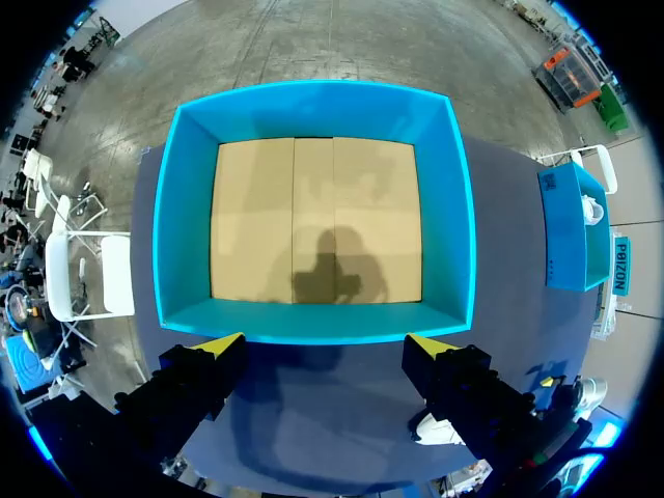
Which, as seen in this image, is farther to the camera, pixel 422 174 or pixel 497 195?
pixel 497 195

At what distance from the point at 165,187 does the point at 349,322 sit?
0.283 meters

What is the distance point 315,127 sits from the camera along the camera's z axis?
305mm

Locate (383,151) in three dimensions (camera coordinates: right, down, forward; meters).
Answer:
(0.093, -0.174, 0.337)

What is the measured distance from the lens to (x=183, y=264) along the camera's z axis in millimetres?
256

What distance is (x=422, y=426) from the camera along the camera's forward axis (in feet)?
1.010

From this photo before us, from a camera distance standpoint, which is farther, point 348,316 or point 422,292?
point 422,292

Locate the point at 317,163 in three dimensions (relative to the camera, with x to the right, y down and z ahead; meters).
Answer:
(-0.018, -0.148, 0.336)

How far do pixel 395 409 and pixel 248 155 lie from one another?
55.4 cm

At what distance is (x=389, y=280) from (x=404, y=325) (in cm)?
11.6

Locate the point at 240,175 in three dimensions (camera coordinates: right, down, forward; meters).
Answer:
(-0.150, -0.132, 0.333)

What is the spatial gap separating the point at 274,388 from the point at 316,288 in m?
0.210

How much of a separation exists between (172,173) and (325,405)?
1.485 ft

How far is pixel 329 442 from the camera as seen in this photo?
342mm

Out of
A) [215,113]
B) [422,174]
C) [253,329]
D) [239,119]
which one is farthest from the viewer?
[422,174]

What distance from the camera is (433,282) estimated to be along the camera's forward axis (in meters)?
0.304

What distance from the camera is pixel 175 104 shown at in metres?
0.972

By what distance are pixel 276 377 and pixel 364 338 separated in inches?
9.20

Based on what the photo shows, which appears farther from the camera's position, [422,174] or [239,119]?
[422,174]

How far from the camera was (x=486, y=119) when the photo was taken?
1104 millimetres

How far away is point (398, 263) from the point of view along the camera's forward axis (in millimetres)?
339

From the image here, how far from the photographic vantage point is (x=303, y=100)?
23.6 cm

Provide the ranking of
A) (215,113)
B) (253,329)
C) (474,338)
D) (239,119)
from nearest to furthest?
(253,329), (215,113), (239,119), (474,338)
